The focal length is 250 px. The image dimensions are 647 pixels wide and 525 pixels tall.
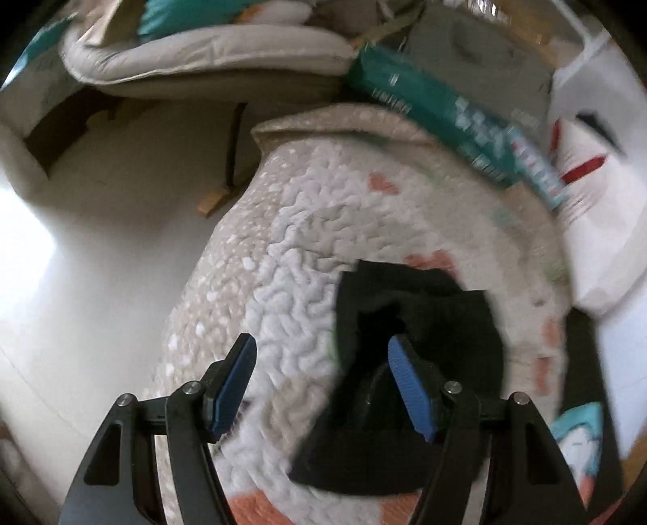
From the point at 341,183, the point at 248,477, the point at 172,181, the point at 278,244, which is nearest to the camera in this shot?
the point at 248,477

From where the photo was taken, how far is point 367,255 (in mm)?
240

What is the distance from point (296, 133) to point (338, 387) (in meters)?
0.296

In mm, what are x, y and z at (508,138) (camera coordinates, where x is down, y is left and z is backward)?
(-268, -374, -340)

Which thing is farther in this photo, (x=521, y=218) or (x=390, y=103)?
(x=521, y=218)

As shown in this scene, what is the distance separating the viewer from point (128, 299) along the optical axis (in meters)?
0.427

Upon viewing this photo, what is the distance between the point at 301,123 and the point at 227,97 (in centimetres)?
11.3

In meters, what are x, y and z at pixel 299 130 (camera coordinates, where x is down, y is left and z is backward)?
(-0.184, 0.030, -0.285)

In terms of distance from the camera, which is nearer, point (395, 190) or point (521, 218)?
point (395, 190)

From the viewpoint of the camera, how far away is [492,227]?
14.64 inches

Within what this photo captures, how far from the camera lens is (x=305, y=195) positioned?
0.825 feet

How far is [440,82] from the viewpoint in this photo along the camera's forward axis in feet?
1.020

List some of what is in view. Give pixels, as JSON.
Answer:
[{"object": "pants", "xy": [417, 323]}]

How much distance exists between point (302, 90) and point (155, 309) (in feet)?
1.645

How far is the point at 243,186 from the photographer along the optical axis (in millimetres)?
552

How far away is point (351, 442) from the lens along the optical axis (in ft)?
0.441

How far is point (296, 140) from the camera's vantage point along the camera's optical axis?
0.291 metres

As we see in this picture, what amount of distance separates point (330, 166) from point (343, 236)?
0.099 metres
